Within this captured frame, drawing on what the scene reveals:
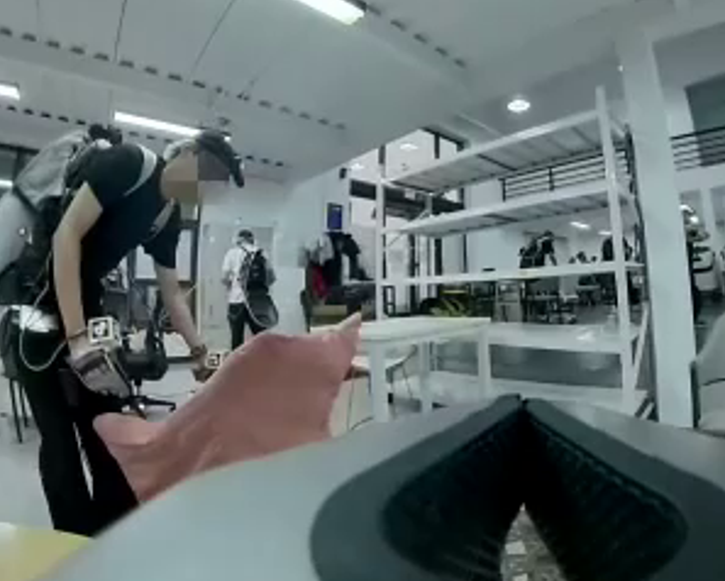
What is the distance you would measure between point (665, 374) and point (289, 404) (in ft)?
6.587

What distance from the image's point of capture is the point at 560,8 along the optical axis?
1.805m

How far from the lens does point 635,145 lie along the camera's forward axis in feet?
5.627

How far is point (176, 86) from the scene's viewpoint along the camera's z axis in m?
3.395

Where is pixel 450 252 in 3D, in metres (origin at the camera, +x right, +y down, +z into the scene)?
(1.917, -0.829, 8.105)

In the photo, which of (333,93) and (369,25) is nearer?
(369,25)

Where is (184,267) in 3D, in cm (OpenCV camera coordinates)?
(-247.8, -25.9, 531.5)

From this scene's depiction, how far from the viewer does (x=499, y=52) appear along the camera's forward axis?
247.1 cm

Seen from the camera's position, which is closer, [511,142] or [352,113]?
[511,142]

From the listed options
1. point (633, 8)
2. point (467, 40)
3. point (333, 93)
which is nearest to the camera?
point (633, 8)

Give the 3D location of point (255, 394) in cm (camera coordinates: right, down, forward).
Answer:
(-24.8, 23.4, 88.5)

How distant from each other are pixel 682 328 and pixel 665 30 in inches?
78.52

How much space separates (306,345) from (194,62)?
325.3 cm

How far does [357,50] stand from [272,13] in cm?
74.0

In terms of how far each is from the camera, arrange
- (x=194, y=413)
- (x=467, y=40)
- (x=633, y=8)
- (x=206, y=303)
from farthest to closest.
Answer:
1. (x=206, y=303)
2. (x=467, y=40)
3. (x=633, y=8)
4. (x=194, y=413)

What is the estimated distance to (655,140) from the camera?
1.618 meters

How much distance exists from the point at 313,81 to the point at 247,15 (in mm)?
992

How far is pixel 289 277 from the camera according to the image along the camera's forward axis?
576.0 cm

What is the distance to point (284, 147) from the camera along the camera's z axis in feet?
16.260

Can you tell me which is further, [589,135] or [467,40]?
[467,40]

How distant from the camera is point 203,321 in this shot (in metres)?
5.264

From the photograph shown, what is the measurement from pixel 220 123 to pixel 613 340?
14.896 ft

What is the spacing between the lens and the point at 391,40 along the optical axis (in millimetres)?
2342
